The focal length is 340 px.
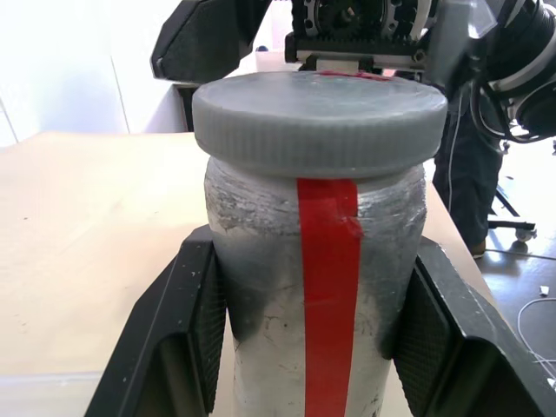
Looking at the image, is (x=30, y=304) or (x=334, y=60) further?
(x=30, y=304)

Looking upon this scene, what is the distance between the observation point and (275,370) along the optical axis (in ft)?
0.243

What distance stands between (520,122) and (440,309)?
0.294 m

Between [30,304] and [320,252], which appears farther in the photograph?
[30,304]

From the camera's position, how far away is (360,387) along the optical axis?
77 mm

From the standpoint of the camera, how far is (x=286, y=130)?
0.175ft

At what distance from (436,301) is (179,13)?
9.5 centimetres

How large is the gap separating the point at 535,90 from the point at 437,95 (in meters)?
0.261

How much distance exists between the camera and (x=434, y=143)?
60 millimetres

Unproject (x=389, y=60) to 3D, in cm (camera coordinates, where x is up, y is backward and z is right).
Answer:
(5.8, -13.2, 4.3)

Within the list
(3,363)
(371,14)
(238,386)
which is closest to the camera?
(238,386)

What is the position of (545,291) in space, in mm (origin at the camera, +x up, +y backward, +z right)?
(-270, -1110, 882)

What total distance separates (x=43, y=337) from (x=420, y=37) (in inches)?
11.32

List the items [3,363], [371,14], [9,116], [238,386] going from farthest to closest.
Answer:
[9,116], [3,363], [371,14], [238,386]

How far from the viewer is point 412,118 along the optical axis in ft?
0.183

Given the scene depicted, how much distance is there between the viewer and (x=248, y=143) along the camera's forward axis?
56 millimetres

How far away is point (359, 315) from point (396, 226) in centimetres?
1.9

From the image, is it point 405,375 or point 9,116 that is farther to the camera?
point 9,116

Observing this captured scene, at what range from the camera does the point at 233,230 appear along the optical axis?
6.4cm

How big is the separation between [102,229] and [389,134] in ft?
1.224

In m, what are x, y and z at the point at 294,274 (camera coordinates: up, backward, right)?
(-0.012, -0.062, 0.003)

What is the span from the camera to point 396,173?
0.195 feet

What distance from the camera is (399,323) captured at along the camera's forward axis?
7.3 centimetres
